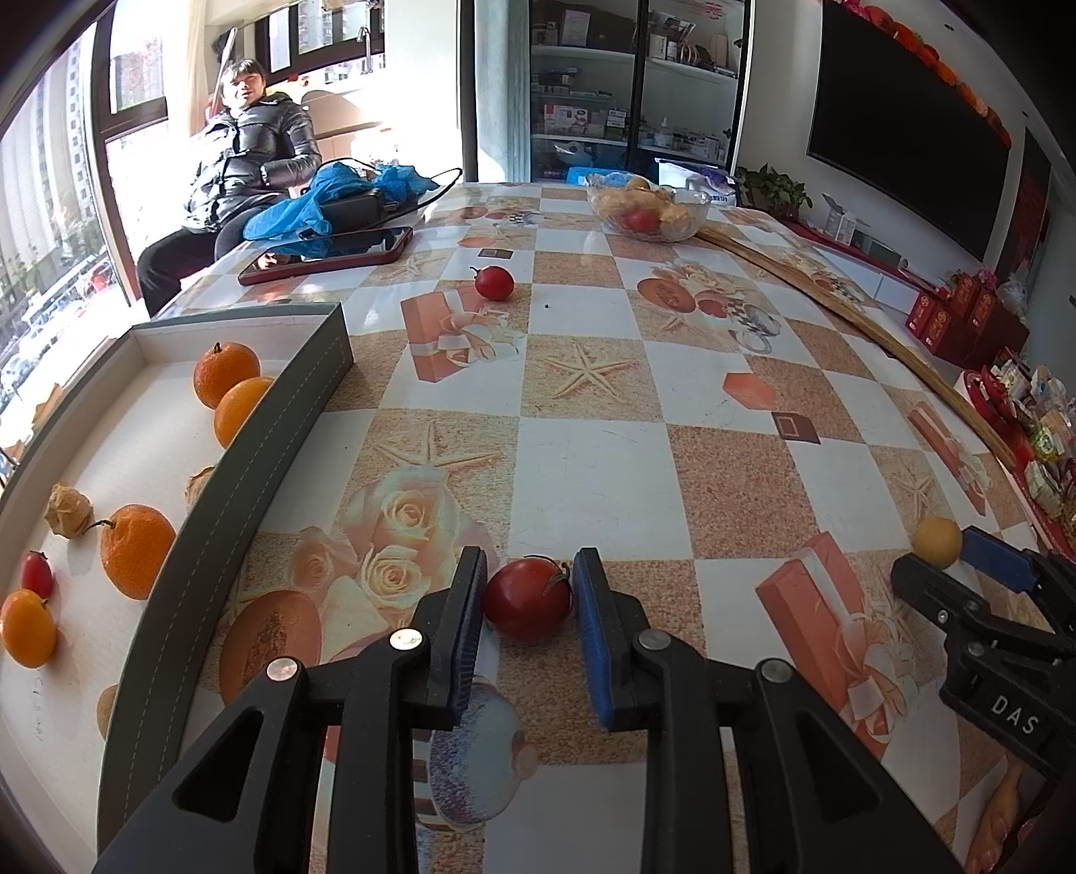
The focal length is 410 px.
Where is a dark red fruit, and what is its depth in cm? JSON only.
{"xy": [495, 284], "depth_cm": 23.1}
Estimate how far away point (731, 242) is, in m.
0.347
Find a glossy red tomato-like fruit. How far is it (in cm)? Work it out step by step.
Pixel: (528, 596)
Edge pixels: (497, 630), (560, 567)
Span in the image = sqrt((560 - 497)^2 + (630 - 567)^2) = 89 px
Actual span: about 2.4 cm
Depth = focal length * actual span / span in the image = 410 * 2.4 / 89 = 11.1 cm
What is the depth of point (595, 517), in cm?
14.2
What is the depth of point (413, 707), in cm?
6.0
